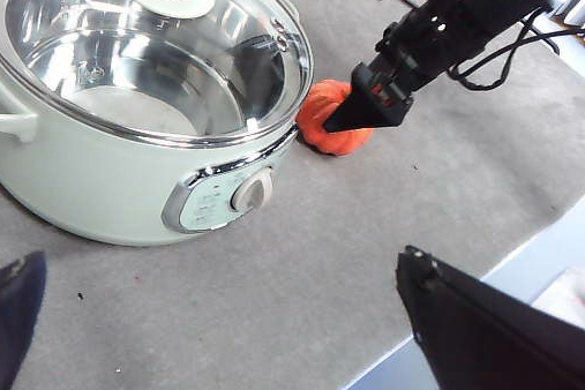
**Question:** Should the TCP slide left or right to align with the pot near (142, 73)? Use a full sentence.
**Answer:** The side of the gripper that the pot near (142, 73) is on is the left.

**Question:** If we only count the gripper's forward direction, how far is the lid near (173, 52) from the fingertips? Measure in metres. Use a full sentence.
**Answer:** To be level with the lid near (173, 52), the gripper must still advance 0.386 metres.

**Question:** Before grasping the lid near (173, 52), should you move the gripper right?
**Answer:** No.

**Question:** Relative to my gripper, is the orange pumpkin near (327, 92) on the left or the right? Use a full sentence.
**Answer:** The lateral correction needed for the orange pumpkin near (327, 92) is to the right.

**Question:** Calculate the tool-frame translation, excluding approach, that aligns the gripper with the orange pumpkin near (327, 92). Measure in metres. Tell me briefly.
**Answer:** You'd move 0.105 metres right and 0.051 metres down.

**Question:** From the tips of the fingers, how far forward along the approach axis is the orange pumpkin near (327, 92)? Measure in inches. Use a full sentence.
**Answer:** The along-axis distance from the fingertips to the orange pumpkin near (327, 92) works out to 16.1 inches.

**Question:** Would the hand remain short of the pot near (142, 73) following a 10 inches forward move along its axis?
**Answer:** Yes.

